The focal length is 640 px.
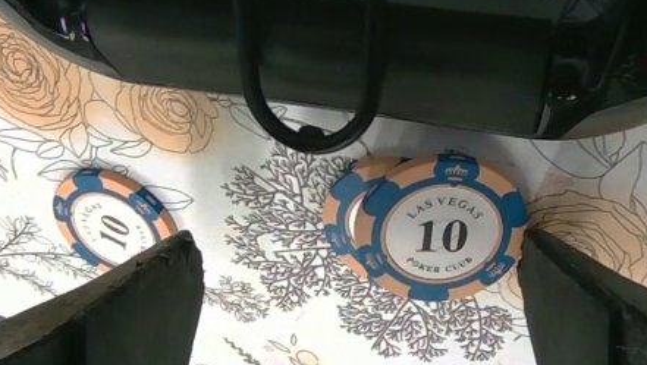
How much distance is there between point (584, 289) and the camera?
103mm

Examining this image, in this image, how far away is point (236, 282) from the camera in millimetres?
190

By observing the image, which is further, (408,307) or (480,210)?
(408,307)

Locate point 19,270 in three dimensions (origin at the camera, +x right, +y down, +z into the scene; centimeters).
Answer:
(-10.3, 3.0, 22.3)

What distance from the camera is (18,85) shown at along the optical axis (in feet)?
0.568

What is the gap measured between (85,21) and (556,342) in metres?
0.110

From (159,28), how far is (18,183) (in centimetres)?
10.0

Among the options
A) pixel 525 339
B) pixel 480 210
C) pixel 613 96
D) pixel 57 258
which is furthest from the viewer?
pixel 57 258

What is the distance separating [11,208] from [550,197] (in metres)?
0.162

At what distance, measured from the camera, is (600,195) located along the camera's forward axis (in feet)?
0.446

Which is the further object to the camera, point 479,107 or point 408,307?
point 408,307

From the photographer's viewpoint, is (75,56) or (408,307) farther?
(408,307)

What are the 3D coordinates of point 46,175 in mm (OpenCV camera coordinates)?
(-80, -2, 190)

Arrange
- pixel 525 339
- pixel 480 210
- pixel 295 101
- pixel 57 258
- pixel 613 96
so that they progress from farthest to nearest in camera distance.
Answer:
pixel 57 258, pixel 525 339, pixel 480 210, pixel 295 101, pixel 613 96

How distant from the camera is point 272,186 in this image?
0.541 ft

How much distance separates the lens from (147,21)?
12.2 cm

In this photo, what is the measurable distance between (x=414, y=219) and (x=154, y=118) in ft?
0.232

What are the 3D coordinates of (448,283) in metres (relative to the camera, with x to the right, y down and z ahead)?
(0.031, 0.025, 0.155)

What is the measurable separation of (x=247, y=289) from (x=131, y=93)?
66 millimetres

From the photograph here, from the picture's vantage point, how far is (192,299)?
144 millimetres

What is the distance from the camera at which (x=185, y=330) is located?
0.139m

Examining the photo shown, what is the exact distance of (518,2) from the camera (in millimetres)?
118

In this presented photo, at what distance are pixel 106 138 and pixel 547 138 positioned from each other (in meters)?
0.116
